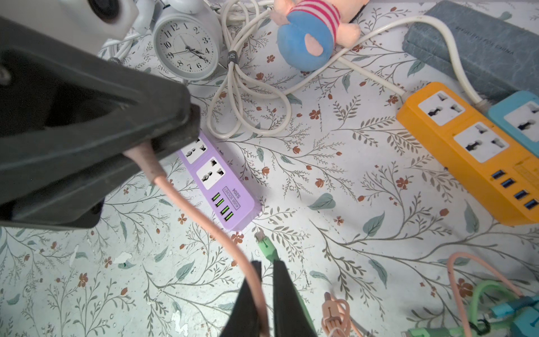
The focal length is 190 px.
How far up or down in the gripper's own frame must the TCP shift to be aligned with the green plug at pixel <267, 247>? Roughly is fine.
0.11 m down
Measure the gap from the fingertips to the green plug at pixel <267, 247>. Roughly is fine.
0.15 m
